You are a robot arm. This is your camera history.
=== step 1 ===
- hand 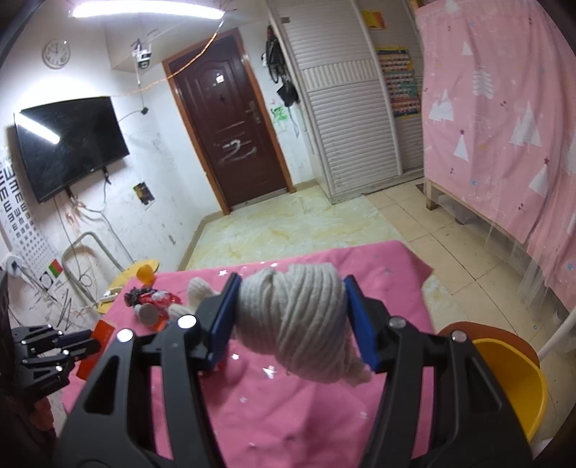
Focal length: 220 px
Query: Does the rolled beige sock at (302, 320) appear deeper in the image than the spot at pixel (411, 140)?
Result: no
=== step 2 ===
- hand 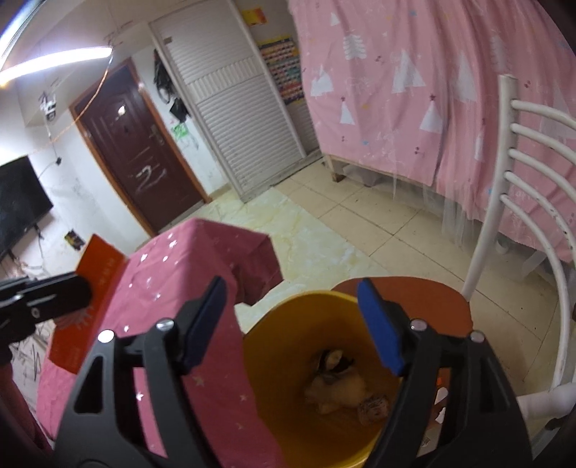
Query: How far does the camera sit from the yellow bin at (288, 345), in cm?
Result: 30.9
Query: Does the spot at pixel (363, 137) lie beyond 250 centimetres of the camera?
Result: no
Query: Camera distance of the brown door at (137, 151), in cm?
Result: 191.8
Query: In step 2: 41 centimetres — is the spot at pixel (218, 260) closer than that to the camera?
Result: yes
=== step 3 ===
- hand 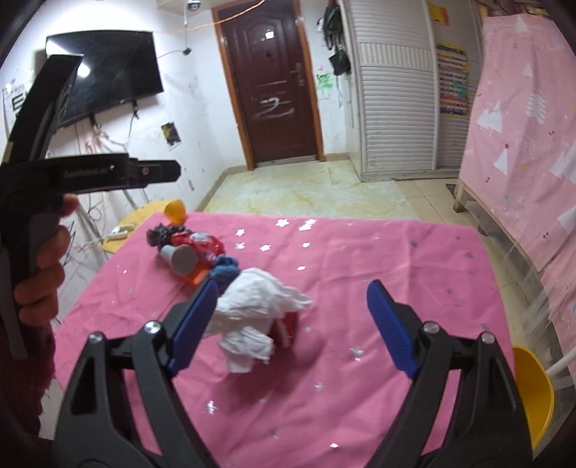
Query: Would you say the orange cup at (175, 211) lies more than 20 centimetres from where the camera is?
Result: yes
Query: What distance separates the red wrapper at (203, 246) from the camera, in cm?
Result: 23.0
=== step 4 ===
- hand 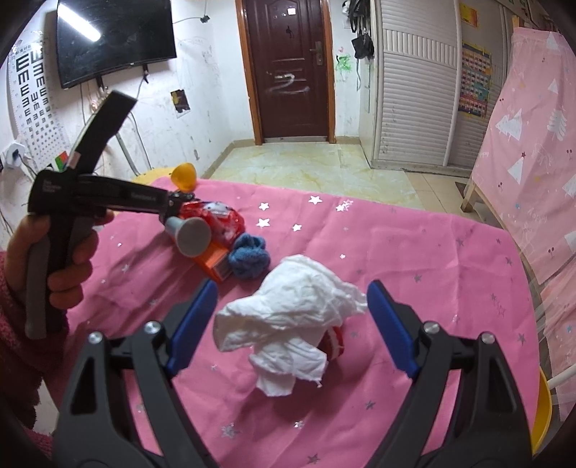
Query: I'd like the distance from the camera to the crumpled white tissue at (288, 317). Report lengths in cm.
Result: 10.4
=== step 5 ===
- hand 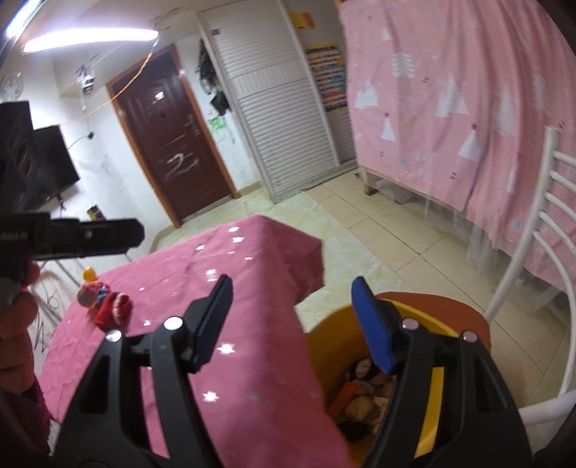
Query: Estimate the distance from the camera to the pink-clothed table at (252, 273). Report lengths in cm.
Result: 24.7
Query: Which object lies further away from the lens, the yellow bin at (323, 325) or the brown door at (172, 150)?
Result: brown door
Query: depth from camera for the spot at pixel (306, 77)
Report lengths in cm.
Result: 164.7
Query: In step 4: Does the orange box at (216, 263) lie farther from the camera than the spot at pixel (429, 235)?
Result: no
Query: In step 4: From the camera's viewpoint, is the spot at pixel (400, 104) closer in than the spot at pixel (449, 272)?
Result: no
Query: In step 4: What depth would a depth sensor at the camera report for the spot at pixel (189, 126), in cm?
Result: 154.2
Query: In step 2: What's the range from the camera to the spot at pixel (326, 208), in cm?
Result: 152.2
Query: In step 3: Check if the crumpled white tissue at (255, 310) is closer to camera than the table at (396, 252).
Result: yes
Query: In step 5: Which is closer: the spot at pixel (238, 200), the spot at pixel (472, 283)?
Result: spot at pixel (472, 283)
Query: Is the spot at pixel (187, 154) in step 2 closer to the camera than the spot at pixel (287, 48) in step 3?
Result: no
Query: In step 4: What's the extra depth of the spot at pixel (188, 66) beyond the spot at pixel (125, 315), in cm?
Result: 117.7
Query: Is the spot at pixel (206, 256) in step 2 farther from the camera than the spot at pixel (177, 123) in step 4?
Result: no
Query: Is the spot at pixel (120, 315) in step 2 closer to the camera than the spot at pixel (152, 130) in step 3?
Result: yes
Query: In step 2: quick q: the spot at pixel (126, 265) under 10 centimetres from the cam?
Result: no
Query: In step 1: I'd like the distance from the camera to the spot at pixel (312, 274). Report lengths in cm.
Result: 10.8
